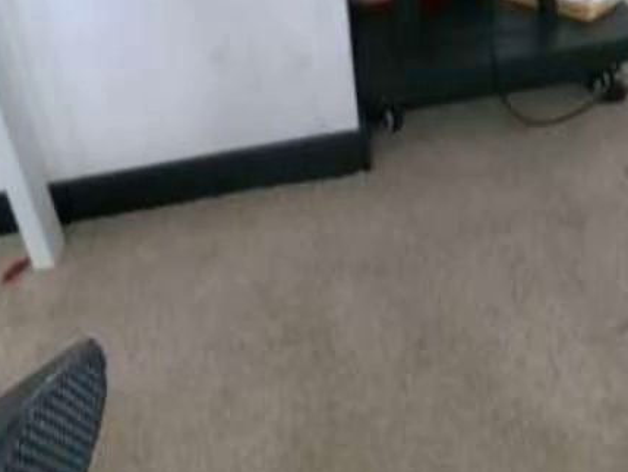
### Need the farther of the surface at (371, 9) and the surface at (78, 255) from the camera.
The surface at (371, 9)

### Which one is less deep in the scene, the surface at (548, 9) or the surface at (111, 318)?
The surface at (111, 318)

### Estimate the true distance between the surface at (614, 200) and the surface at (141, 18). Report lengths in centimeters.
60.4 centimetres

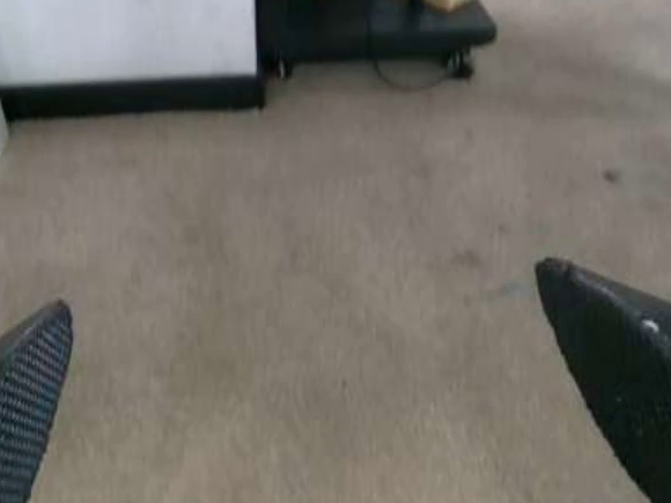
### Need the farther of the surface at (339, 305) and the surface at (300, 449) from the camera.
The surface at (339, 305)

### Which one is less deep in the scene, the surface at (466, 359) or the surface at (655, 340)?
The surface at (655, 340)

### Estimate the true distance between the surface at (300, 449) and the surface at (128, 263). Report lengths in centimeters.
30.1 centimetres

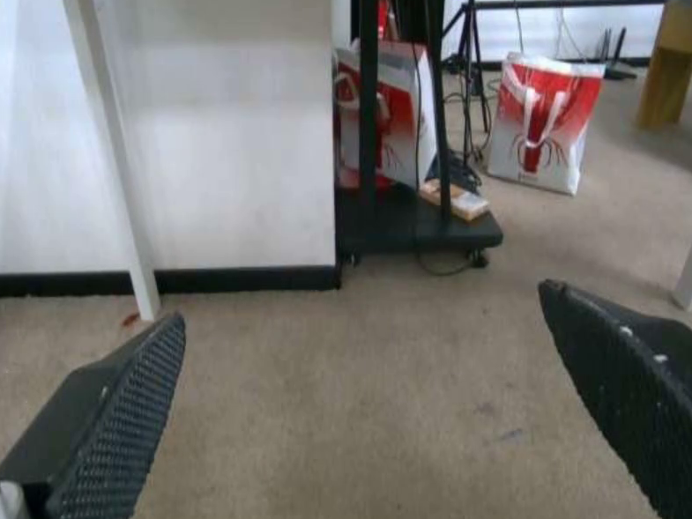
### Need the farther of the surface at (415, 473) and the surface at (283, 286) from the camera.
The surface at (283, 286)

### Which one is less deep in the scene, the surface at (219, 430) or the surface at (57, 461)?
The surface at (57, 461)

### Estimate the true distance between the surface at (283, 286) and the surface at (219, 430). Report lengths in centimeters.
35.1 centimetres

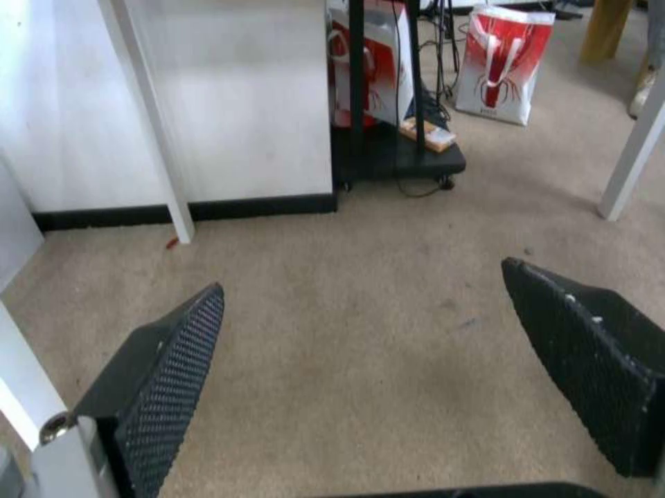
### Need the farther of the surface at (356, 42) and the surface at (621, 113) from the camera.
The surface at (621, 113)

### Which one is less deep in the scene, the surface at (176, 440) or the surface at (321, 288)?
The surface at (176, 440)

### Estimate the true distance between the surface at (645, 298) and the surface at (648, 115). Report lengths in centimeters.
34.2 centimetres

